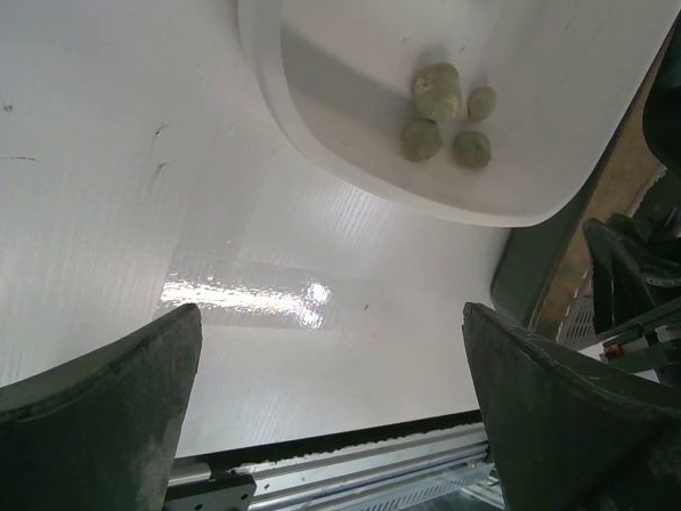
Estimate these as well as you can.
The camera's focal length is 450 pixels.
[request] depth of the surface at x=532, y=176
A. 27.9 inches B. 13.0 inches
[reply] B
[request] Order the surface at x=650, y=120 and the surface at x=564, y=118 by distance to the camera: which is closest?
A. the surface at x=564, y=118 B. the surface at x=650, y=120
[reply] B
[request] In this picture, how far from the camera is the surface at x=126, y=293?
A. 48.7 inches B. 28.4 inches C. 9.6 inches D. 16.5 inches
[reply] C
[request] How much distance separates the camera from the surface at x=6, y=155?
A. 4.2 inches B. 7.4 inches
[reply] B
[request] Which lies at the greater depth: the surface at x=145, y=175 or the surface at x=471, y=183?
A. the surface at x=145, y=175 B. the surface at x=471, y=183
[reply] B
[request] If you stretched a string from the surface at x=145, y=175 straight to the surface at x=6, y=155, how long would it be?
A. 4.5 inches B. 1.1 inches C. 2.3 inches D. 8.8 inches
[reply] C
